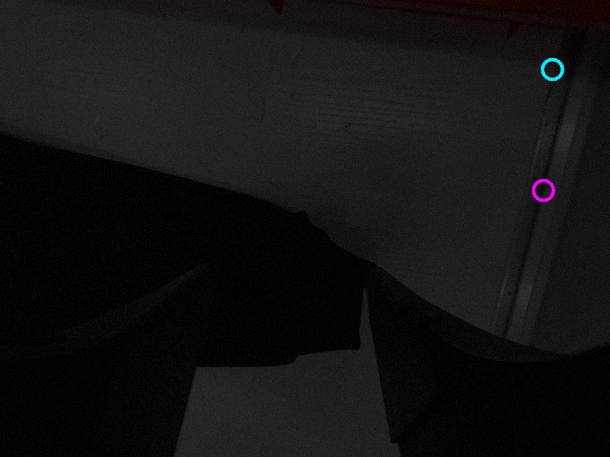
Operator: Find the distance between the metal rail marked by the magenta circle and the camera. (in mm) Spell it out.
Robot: Two hundred fifty-two millimetres
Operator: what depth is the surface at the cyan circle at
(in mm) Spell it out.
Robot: Two hundred thirty-one millimetres
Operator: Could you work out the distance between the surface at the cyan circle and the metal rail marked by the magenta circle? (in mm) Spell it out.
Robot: Seventy-seven millimetres
